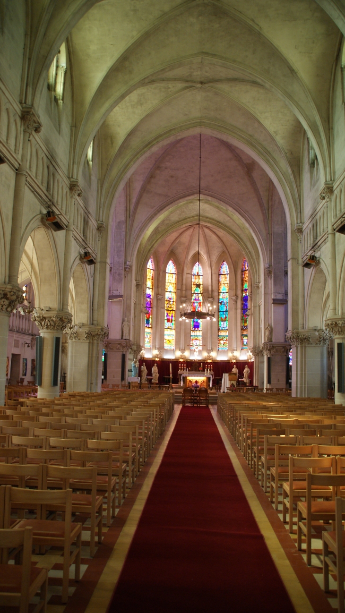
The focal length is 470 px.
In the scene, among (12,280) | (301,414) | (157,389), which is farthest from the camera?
(157,389)

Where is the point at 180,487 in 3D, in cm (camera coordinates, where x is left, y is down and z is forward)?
(-13, 278, 718)

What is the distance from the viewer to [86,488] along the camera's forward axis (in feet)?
17.2

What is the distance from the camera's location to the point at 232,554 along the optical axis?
4.57 m

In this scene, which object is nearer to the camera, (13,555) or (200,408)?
(13,555)

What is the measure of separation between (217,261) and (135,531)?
152 ft

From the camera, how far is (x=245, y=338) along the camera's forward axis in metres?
48.0

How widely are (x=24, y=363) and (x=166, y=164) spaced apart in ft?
61.6

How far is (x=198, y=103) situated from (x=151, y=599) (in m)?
27.1

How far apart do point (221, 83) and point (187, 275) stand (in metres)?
27.9

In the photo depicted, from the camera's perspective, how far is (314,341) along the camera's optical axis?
78.9ft

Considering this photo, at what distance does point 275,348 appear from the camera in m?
33.2

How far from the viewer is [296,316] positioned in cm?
2481

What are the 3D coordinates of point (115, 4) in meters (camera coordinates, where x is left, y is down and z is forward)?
(2.22, -11.76, 18.22)

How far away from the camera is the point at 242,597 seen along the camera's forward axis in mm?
3734

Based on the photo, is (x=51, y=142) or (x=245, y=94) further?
(x=245, y=94)

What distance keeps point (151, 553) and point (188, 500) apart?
6.44 ft

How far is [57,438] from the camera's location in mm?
5953

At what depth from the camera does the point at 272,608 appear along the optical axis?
142 inches

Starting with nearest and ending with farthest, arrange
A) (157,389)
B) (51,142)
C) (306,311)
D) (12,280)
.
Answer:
1. (12,280)
2. (51,142)
3. (306,311)
4. (157,389)

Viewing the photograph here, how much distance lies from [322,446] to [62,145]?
16662 millimetres

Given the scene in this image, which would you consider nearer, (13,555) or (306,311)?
(13,555)

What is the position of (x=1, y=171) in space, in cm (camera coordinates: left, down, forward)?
(476, -376, 1298)
